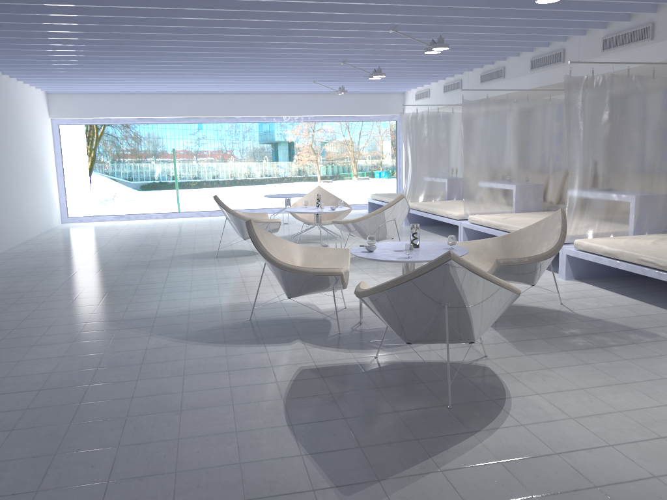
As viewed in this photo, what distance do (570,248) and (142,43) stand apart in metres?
5.01

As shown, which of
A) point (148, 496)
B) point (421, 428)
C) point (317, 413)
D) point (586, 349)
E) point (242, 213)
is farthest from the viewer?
point (242, 213)

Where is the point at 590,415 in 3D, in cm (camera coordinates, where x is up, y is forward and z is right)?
(-76, 266, 119)

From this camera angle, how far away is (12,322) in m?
4.42

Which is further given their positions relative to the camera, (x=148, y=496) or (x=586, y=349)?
(x=586, y=349)

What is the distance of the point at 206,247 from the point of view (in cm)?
784

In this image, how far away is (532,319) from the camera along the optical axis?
13.7ft

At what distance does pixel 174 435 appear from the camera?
257 centimetres

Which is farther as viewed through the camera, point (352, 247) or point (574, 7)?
point (352, 247)

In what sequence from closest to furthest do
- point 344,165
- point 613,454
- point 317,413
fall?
point 613,454 < point 317,413 < point 344,165

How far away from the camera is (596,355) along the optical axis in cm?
343

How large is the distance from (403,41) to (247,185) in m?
7.45

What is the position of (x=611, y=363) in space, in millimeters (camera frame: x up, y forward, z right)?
(-647, 3290, 1586)

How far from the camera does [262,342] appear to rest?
382 centimetres

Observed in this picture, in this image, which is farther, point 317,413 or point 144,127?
point 144,127

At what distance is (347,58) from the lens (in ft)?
25.1

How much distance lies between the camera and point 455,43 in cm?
687

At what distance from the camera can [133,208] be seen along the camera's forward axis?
1308cm

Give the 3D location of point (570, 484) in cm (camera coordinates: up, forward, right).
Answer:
(-86, 212, 87)

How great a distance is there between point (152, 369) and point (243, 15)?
3454 millimetres

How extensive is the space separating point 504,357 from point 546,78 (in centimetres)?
499

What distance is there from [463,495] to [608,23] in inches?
225

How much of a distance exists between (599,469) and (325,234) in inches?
268
